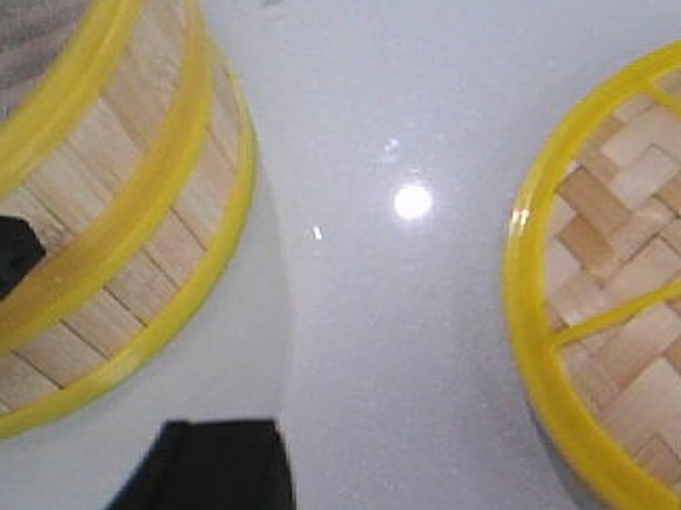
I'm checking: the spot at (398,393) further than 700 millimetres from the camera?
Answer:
Nope.
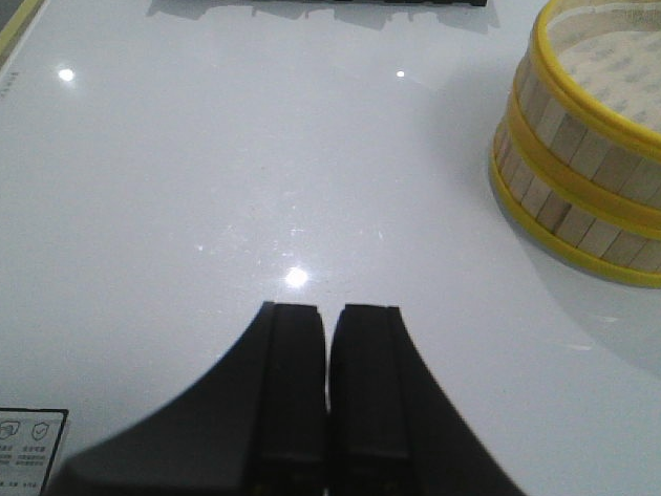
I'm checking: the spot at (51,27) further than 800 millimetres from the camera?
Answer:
Nope.
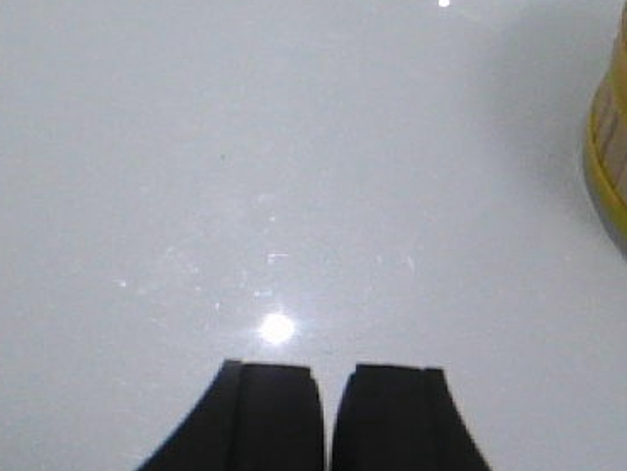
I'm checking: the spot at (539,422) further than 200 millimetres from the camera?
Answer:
Yep.
